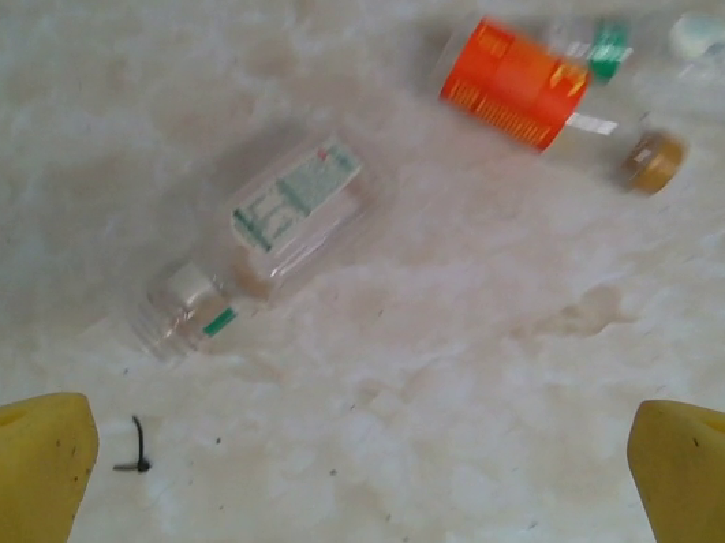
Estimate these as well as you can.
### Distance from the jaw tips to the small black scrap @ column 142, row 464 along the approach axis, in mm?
around 132 mm

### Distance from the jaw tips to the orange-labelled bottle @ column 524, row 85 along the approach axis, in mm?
around 252 mm

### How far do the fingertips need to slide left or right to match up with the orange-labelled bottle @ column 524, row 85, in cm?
9.5 cm right

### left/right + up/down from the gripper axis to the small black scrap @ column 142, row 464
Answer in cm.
11.8 cm left and 16.9 cm down

